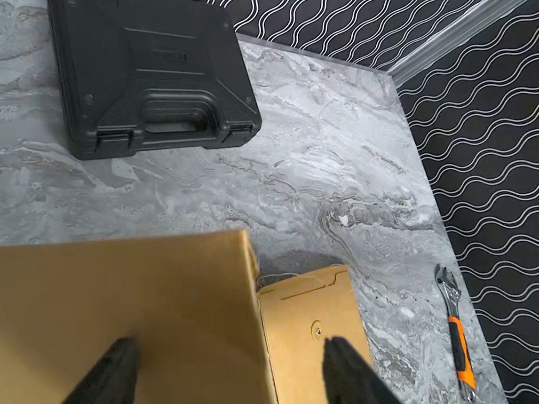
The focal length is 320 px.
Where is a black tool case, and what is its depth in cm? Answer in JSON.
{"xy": [154, 83], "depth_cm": 35.0}
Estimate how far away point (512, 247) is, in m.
0.597
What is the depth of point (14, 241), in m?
0.299
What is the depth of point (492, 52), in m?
0.636
